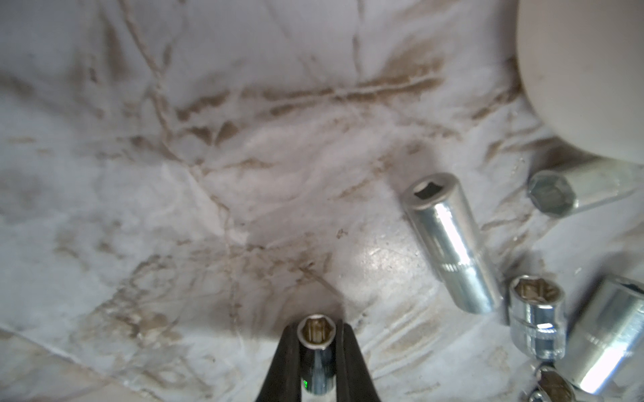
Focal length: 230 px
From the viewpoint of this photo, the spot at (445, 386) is 11.3 centimetres away.
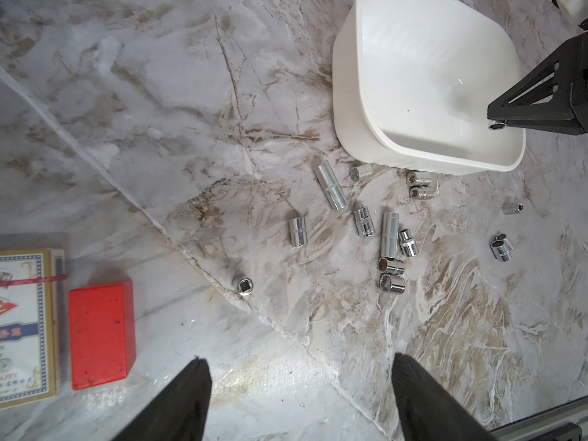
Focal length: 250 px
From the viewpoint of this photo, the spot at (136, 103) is 20.5 centimetres away.
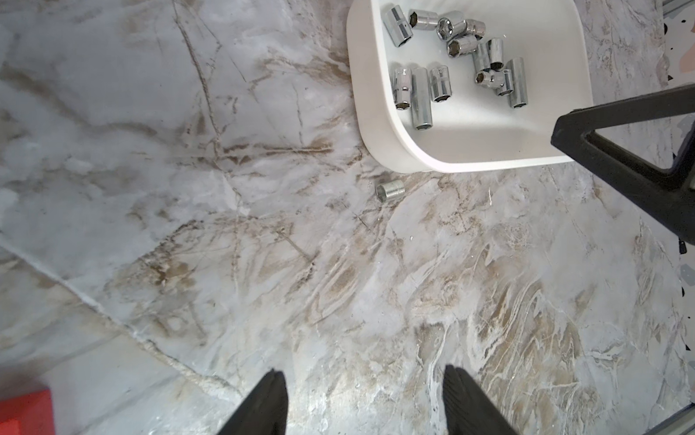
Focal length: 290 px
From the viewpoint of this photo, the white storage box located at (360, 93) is 21.6 centimetres away.
